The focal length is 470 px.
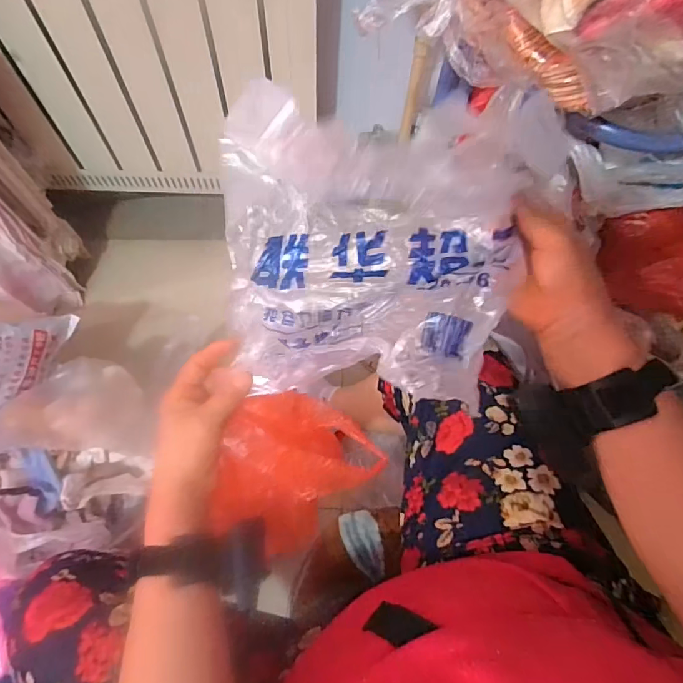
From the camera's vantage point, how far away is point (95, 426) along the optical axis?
27.89 inches

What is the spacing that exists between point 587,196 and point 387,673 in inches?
17.26

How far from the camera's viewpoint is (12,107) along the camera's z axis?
30.68 inches

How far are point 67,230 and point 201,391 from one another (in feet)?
2.48

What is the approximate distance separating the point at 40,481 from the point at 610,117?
0.80 m

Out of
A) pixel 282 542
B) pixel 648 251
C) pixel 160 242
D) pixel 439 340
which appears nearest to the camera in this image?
pixel 439 340

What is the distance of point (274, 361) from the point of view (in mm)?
417

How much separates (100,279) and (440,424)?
90.3 centimetres

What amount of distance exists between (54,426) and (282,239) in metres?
0.46

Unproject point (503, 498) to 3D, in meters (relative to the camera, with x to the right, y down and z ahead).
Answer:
(0.160, 0.155, 0.492)

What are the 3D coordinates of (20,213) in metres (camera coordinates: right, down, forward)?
(-0.624, -0.250, 0.847)

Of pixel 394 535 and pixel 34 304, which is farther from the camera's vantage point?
pixel 34 304

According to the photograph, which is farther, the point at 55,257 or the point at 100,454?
the point at 55,257

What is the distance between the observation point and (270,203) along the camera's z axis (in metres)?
0.39

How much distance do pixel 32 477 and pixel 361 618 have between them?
0.50 metres

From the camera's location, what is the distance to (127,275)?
110.1 centimetres

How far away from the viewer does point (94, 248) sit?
1118 mm

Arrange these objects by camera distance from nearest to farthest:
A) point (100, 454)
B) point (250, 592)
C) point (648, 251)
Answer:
point (250, 592), point (648, 251), point (100, 454)

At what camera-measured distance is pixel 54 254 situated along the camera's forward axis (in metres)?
0.93

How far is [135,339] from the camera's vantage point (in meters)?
0.99

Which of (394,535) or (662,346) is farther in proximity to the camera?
(662,346)

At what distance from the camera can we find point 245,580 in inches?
15.72

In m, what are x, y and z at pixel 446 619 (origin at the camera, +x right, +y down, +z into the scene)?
(0.082, 0.219, 0.392)
